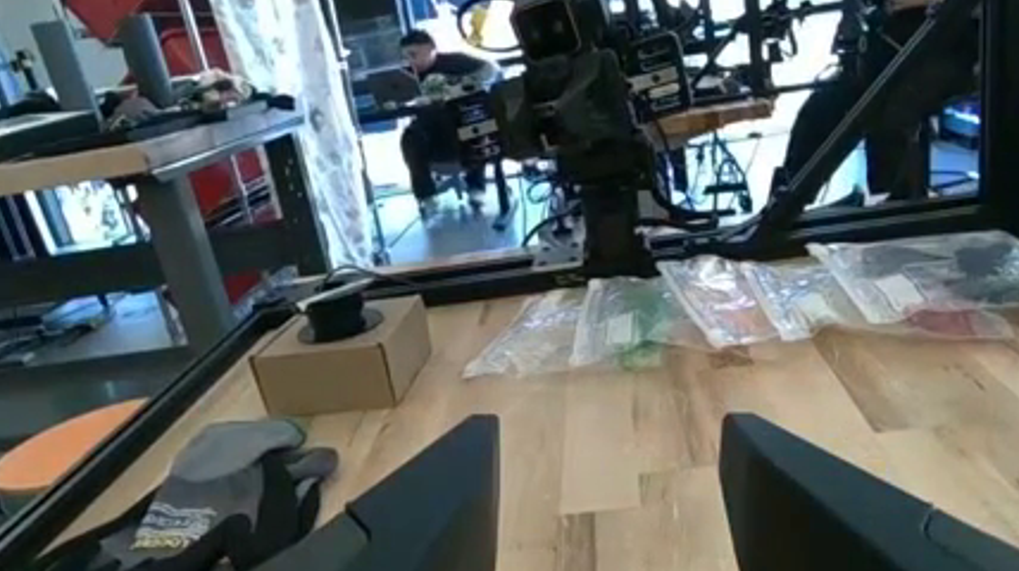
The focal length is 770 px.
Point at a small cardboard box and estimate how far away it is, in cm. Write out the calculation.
Location: (348, 374)
Endpoints: (255, 380), (430, 345)
Apparent size = sqrt((430 - 255)^2 + (380 - 345)^2) = 178 px
Real size: about 13.4 cm
Distance from the camera = focal length * real size / apparent size = 770 * 13.4 / 178 = 58.0 cm
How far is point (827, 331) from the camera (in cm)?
51.9
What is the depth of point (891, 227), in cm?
71.5
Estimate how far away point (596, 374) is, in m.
0.518
